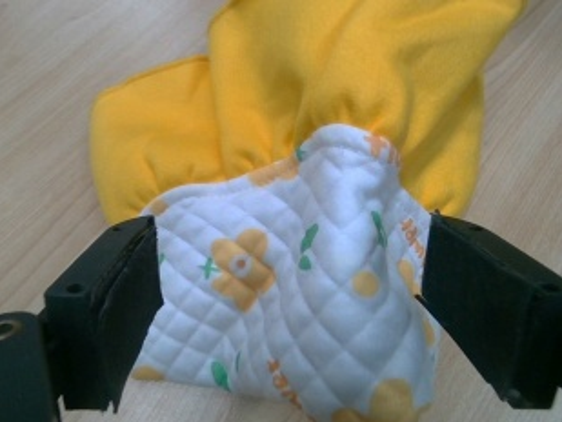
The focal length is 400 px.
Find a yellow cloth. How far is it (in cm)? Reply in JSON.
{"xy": [370, 64], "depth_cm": 14.1}
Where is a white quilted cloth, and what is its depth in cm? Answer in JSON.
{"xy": [346, 331], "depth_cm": 11.1}
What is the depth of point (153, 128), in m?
0.200
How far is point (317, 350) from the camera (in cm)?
11.4
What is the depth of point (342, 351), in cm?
11.1
